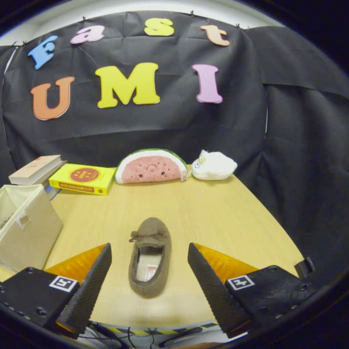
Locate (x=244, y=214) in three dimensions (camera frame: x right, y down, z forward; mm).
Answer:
(237, 149, 467)

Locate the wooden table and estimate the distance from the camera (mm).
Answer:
(208, 213), 475 mm

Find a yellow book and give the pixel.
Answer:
[82,178]

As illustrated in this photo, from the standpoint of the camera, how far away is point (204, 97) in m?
0.79

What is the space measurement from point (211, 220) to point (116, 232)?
27.6 centimetres

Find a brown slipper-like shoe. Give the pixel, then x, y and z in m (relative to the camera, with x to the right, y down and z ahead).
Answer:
(150, 257), at (-0.046, 0.206, 0.292)

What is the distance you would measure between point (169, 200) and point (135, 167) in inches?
7.77

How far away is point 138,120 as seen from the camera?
81.3 centimetres

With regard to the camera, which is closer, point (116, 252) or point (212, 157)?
point (116, 252)

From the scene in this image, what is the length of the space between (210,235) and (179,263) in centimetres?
12.6

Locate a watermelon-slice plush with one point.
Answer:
(151, 166)

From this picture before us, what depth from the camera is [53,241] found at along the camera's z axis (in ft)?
0.92

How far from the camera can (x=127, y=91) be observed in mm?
724

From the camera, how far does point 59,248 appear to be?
27.2 cm

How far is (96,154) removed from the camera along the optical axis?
0.85 metres

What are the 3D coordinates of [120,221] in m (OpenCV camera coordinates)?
(-0.152, 0.158, 0.414)

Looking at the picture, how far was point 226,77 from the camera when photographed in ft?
2.40

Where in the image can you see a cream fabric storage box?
(14, 228)

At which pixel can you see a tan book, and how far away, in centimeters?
(35, 170), 47.4 centimeters

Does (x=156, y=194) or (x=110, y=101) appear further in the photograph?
(x=110, y=101)

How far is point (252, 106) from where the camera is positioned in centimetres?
82.9

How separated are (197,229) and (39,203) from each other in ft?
1.37

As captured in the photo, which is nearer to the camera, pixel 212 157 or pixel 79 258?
pixel 79 258
